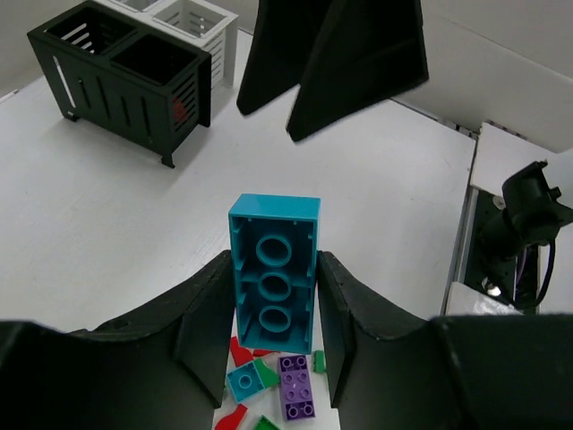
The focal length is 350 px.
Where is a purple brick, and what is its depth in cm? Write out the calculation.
Pixel: (297, 403)
Edge pixels: (280, 389), (310, 385)
Size in the image = √((310 − 280)² + (389 − 385)²) = 30 px
Actual size ≈ 3.2 cm
Depth = focal length × actual size ÷ size in the image = 350 × 3.2 ÷ 30 = 37.3 cm
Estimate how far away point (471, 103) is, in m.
0.701
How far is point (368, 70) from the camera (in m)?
0.186
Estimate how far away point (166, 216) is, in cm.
46.7
